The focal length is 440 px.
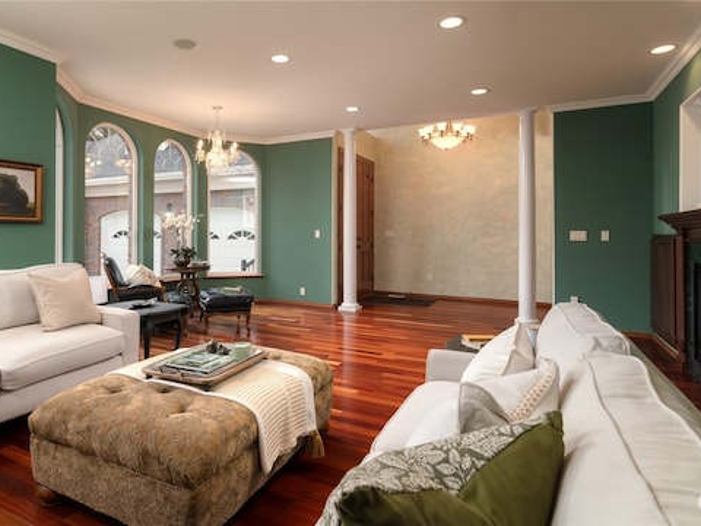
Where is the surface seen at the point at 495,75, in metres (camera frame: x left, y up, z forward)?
(-1.40, 1.82, 4.38)

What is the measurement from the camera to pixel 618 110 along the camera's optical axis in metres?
5.17

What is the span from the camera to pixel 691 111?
3.98m

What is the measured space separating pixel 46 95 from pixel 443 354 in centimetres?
389

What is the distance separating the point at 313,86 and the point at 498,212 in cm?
419

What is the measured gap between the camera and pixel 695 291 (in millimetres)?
3666

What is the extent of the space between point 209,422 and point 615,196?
5192 mm

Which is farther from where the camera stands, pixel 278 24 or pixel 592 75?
pixel 592 75

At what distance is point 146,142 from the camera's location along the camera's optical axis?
5.80 m

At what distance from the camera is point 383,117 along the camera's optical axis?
5.94 metres

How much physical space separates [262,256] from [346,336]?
2.93m

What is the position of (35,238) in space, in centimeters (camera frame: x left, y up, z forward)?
(271, 21, 370)

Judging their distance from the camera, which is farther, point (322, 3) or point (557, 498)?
point (322, 3)

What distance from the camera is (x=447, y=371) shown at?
219cm

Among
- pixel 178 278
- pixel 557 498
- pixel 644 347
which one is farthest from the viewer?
pixel 178 278

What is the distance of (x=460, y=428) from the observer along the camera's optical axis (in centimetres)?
92

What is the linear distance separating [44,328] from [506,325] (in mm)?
4944

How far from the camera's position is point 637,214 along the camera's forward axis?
5.11m

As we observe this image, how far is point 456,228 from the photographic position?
7.90 metres

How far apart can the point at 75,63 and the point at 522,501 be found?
4.78 m

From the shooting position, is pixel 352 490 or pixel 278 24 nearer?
pixel 352 490

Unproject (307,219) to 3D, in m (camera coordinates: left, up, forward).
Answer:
(0.69, 0.68, 7.02)

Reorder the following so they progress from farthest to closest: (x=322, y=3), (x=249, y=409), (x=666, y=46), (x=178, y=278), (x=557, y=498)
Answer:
(x=178, y=278), (x=666, y=46), (x=322, y=3), (x=249, y=409), (x=557, y=498)
